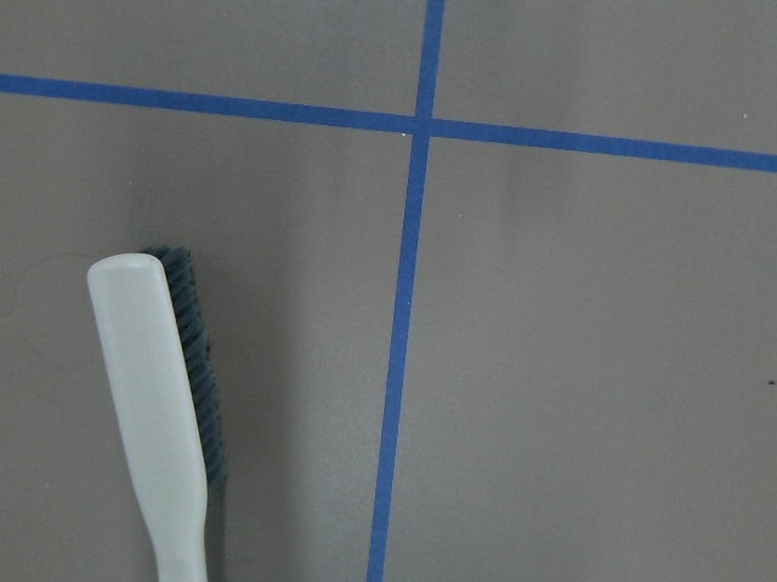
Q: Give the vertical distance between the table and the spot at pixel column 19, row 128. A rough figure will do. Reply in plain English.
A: It's 0 mm up.
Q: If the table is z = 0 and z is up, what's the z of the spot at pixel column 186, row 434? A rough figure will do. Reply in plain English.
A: It's 45 mm up.
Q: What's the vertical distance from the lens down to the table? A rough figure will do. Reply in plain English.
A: The camera is at 329 mm.
